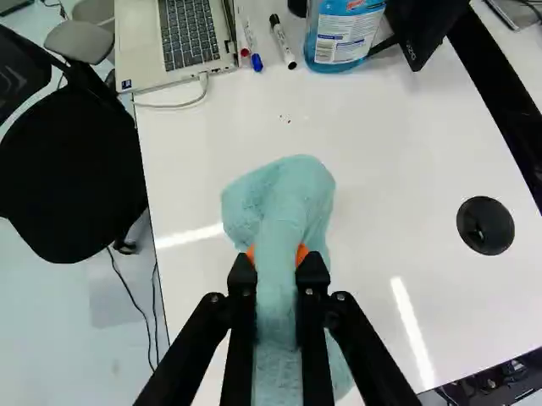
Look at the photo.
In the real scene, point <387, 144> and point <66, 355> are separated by 68.0 inches, point to point.
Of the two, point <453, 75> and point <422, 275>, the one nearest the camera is point <422, 275>.
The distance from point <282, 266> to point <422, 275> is 11.1 inches.
